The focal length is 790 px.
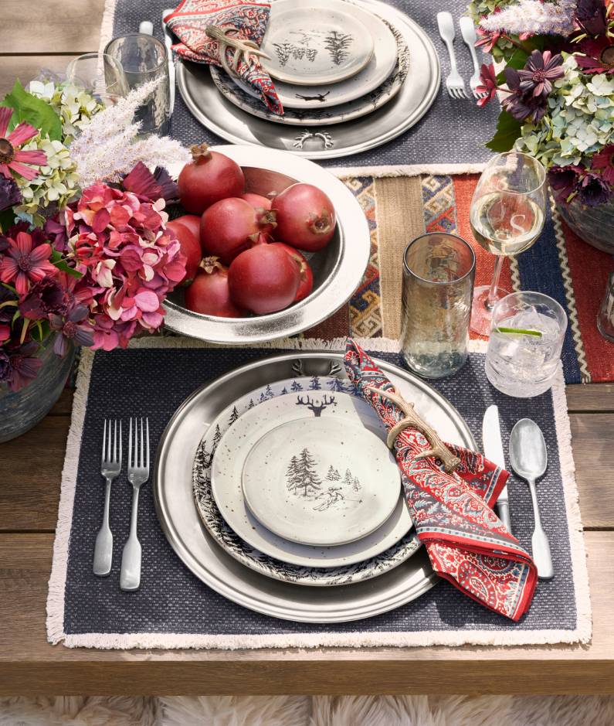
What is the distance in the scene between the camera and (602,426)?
39.8 inches

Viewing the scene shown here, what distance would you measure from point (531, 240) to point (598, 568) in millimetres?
413

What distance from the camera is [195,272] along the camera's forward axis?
3.37 ft

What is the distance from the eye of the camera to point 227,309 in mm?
1016

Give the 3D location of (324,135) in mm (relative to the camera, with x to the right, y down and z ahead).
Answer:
(28, -364, 1271)

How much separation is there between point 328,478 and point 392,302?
32 cm

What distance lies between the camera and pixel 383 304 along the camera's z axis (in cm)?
113

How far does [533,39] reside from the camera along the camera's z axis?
1055 millimetres

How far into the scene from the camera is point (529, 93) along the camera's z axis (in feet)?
3.20

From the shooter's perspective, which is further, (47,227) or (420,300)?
(420,300)

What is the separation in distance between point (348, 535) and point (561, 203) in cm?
56

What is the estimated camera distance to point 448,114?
1321 millimetres

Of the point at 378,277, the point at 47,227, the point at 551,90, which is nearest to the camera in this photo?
the point at 47,227

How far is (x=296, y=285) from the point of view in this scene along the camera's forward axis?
39.4 inches

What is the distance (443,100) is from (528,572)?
82cm

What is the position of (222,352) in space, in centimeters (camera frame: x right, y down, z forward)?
(-11, -1, 107)

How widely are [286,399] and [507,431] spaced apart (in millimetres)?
280

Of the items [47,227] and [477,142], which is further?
[477,142]

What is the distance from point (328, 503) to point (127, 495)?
246 mm

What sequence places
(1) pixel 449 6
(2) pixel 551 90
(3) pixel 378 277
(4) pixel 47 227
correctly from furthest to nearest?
(1) pixel 449 6
(3) pixel 378 277
(2) pixel 551 90
(4) pixel 47 227

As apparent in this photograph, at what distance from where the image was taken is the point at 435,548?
33.5 inches

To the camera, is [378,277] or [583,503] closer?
[583,503]

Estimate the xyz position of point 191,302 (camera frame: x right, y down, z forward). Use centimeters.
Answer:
(-15, -8, 102)
